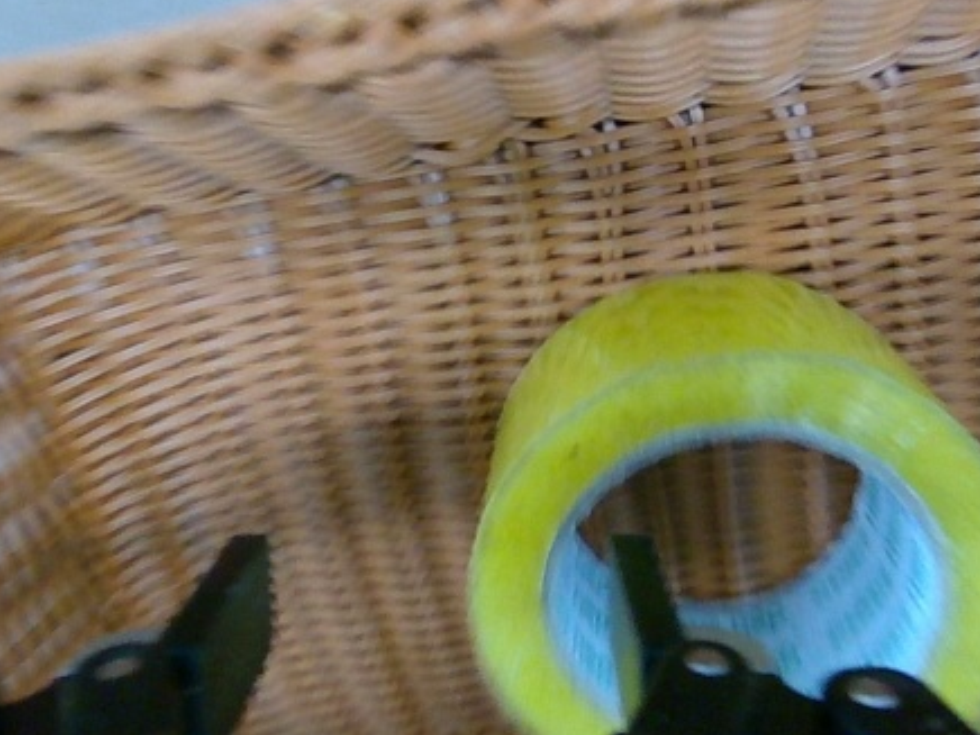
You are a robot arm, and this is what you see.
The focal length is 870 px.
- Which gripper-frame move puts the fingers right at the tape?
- The end effector reaches the tape with its fingertips after moving 48 mm right, 41 mm up and 3 mm forward.
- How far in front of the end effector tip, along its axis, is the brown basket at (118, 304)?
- For the fingertips to be even with the brown basket, the arm must advance 62 mm.
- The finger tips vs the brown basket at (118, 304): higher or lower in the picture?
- In the picture, the finger tips appear lower than the brown basket at (118, 304).
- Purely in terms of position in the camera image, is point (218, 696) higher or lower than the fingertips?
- Point (218, 696) is lower in the camera image.
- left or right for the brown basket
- Relative to the end effector, the brown basket falls on the left.
